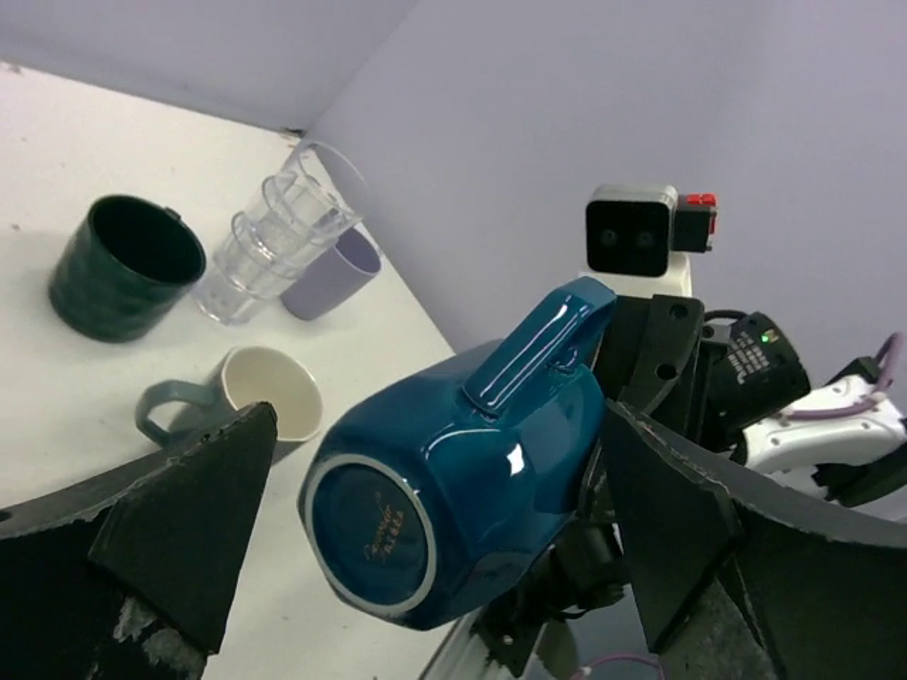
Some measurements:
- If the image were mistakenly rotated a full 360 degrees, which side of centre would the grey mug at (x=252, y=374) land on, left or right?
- Left.
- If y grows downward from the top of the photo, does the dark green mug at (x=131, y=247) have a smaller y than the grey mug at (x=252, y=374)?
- Yes.
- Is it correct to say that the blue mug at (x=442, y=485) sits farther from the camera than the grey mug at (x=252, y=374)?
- No.
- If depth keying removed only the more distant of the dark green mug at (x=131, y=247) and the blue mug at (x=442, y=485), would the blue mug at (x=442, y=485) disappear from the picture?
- No.
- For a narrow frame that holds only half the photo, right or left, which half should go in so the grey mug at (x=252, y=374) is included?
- Left.
